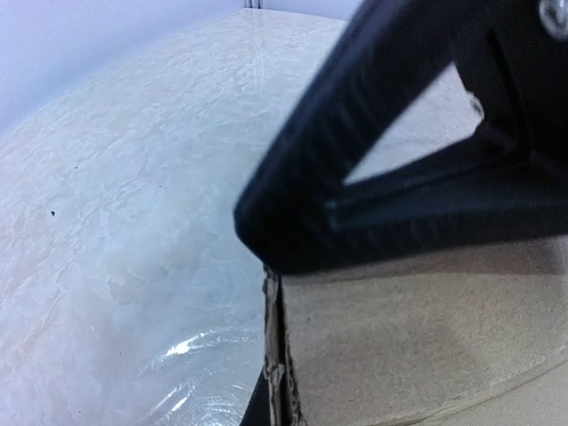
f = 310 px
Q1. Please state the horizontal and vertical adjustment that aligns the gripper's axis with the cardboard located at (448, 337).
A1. right 8.2 centimeters and down 2.9 centimeters

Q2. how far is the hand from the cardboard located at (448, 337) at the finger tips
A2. 9.2 centimeters

